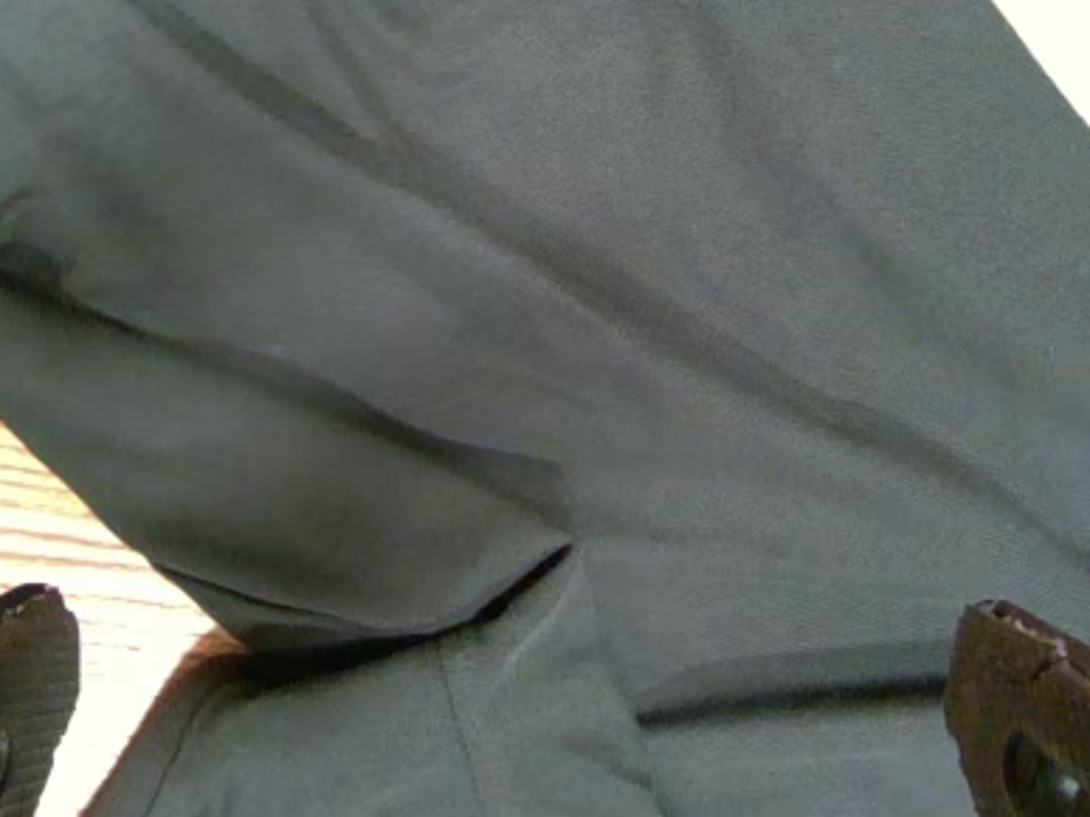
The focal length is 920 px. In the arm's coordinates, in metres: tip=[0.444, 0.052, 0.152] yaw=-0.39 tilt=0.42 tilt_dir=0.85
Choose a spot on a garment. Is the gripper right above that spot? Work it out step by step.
Garment: pixel (468, 176)
Spot straight below the gripper: (431, 402)
Gap right in the image ≈ 0.010 m
Gap up in the image ≈ 0.062 m
Image right, in the arm's axes = (cos(yaw), sin(yaw)) = (cos(-0.39), sin(-0.39)) = (0.925, -0.380)
Image up, in the arm's axes = (-sin(yaw), cos(yaw)) = (0.380, 0.925)
Move = gap right × image right + gap up × image up = 0.010 × (0.925, -0.380) + 0.062 × (0.380, 0.925) = (0.033, 0.054) m
Target = tip + move = (0.444, 0.052) + (0.033, 0.054) = (0.477, 0.106) m
Length of the move = √(0.033² + 0.054²) = 0.063 m
Lined up (within 0.02 m)? 0.063 ≥ 0.02, so no
